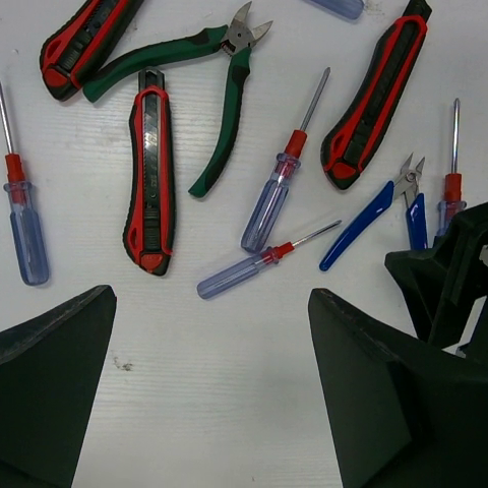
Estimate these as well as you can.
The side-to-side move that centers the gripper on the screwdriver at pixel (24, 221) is 15 centimetres left.
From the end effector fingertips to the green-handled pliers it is 24 centimetres.
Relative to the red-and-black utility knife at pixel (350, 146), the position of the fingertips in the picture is lower.
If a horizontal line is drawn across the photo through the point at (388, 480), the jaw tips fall above it.
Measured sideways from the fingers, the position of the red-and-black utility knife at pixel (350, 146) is 10 centimetres right.
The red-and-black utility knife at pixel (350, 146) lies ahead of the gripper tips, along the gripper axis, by 18 centimetres.
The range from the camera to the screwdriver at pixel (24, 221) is 30 centimetres.
